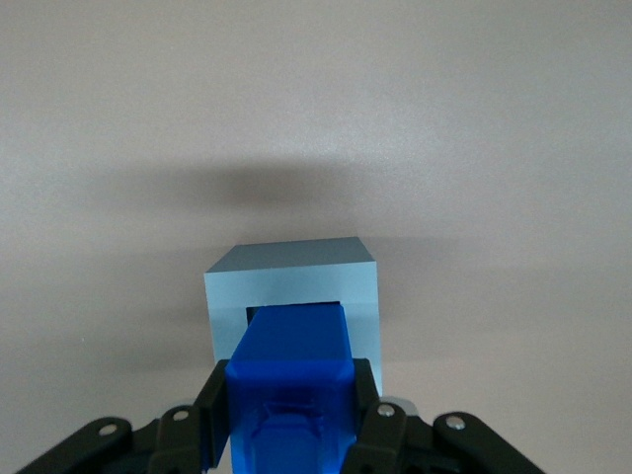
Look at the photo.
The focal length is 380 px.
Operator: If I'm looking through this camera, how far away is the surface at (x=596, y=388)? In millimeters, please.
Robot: Its depth is about 295 mm.
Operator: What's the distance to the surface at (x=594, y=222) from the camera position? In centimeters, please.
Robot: 27.7 cm, roughly.
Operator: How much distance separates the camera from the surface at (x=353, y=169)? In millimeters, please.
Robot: About 269 mm from the camera.
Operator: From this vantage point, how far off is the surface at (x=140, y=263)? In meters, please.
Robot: The camera is 0.276 m from the surface at (x=140, y=263).
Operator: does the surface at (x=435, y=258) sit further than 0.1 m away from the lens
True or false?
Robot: true
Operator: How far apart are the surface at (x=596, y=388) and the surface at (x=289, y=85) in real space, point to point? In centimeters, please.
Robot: ~32.8 cm
